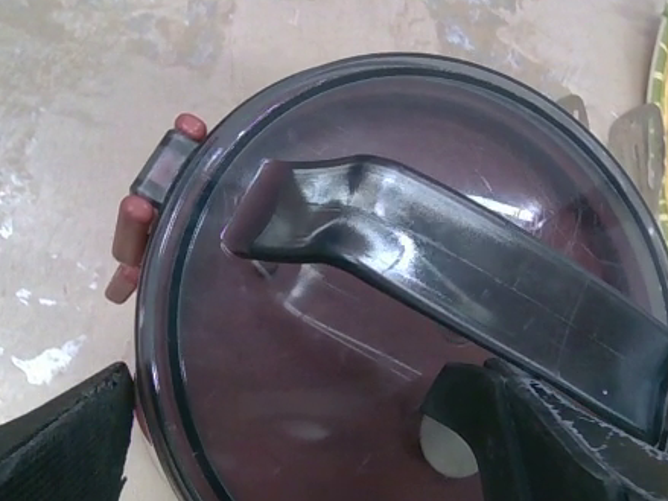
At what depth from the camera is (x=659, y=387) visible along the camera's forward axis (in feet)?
0.449

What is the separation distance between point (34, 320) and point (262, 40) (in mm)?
188

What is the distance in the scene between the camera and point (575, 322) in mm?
131

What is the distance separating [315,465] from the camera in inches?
5.58

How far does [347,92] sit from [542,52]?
30.9cm

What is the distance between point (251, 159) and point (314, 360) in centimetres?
4.7

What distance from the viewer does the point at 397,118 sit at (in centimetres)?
16.4

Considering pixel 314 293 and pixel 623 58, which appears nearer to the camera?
pixel 314 293

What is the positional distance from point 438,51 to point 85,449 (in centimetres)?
34.4

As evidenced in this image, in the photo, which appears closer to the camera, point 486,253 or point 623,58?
point 486,253

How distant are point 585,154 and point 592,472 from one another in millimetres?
113

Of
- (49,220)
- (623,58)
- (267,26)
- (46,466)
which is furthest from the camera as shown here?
(623,58)

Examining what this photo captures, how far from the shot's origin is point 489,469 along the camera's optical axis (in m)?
0.129

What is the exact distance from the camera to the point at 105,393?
0.398 ft

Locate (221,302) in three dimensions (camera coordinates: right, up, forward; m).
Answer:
(-0.024, -0.011, 0.141)

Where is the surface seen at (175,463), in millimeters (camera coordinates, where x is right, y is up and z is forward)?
(-32, -43, 133)

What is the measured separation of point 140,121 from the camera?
0.332 metres

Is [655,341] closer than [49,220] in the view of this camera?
Yes

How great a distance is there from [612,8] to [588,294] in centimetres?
39.5

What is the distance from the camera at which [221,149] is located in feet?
0.476

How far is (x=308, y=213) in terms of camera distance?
122 millimetres

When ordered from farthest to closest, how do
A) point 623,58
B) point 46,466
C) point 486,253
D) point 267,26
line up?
point 623,58, point 267,26, point 486,253, point 46,466

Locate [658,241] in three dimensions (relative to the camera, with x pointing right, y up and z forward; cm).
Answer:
(8.8, 0.3, 17.5)
